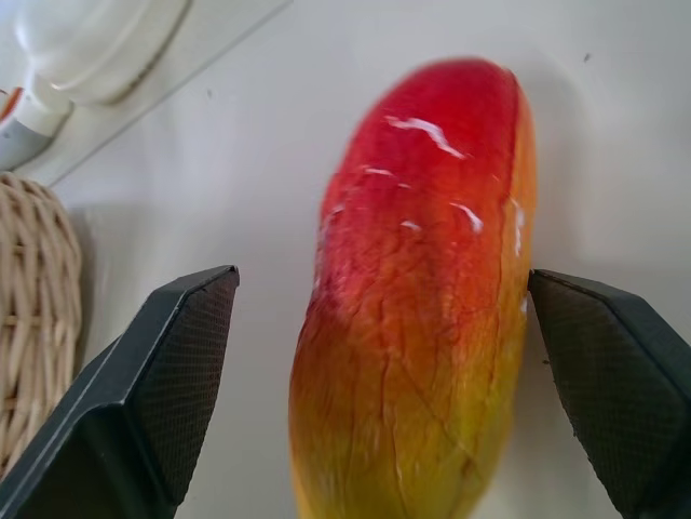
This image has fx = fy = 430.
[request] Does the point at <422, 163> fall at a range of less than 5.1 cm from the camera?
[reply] no
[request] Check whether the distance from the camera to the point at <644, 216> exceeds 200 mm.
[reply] no
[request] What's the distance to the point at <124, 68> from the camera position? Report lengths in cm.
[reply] The depth is 26.2 cm.
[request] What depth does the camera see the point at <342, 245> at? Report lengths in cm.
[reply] I'd say 8.7 cm.
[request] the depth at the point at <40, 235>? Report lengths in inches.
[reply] 8.0 in from the camera.
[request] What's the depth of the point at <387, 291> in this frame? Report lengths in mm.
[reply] Maybe 78 mm.
